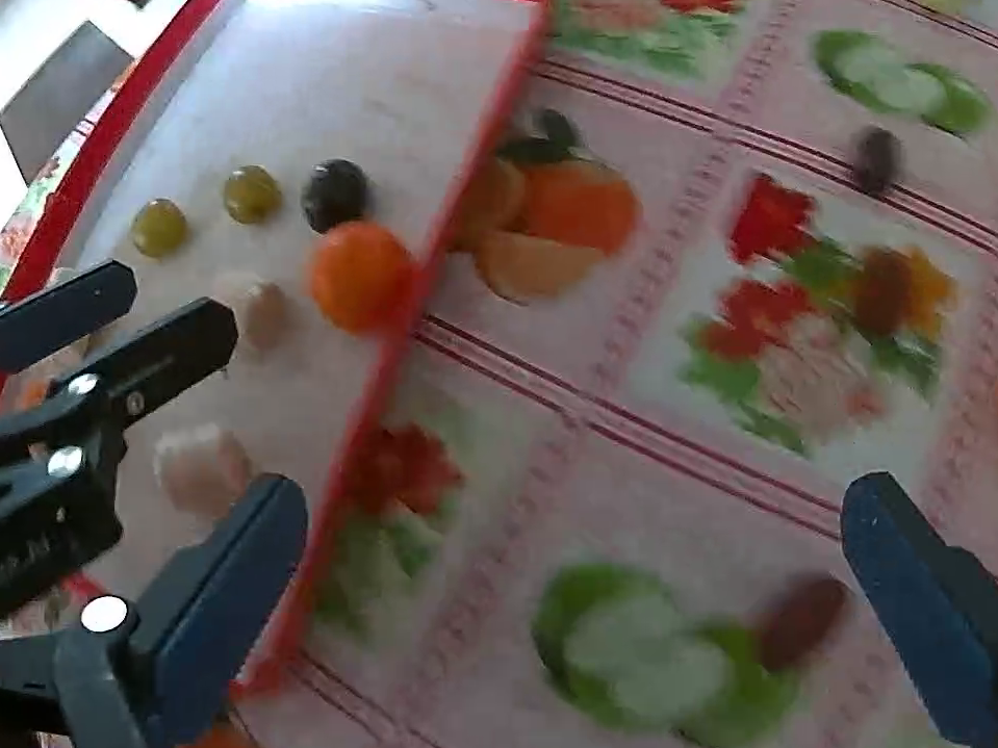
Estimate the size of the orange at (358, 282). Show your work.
Physical span ≈ 3.6 cm
Edges: (346, 330), (374, 223)
Span in the image = √((374 − 346)² + (330 − 223)²) = 111 px
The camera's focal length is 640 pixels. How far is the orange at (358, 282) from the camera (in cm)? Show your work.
Distance from the camera = focal length × physical span ÷ span in the image = 640 × 3.6 ÷ 111 = 20.8 cm
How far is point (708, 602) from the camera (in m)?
0.17
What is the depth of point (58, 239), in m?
0.23
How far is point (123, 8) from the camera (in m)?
1.65
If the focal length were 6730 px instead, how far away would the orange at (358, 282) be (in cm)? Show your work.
Distance from the camera = focal length × physical span ÷ span in the image = 6730 × 3.6 ÷ 111 = 218.3 cm
